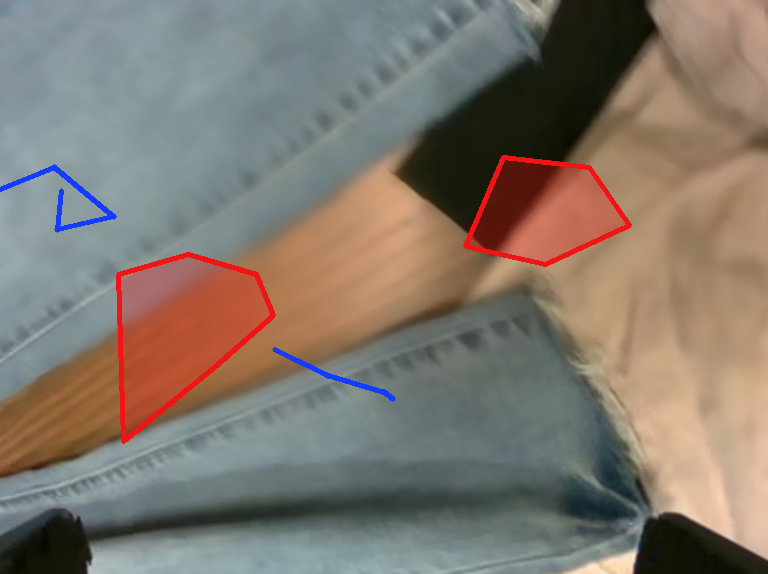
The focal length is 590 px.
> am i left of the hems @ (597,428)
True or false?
true
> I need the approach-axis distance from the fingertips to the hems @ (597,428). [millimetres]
Approx. 149 mm.
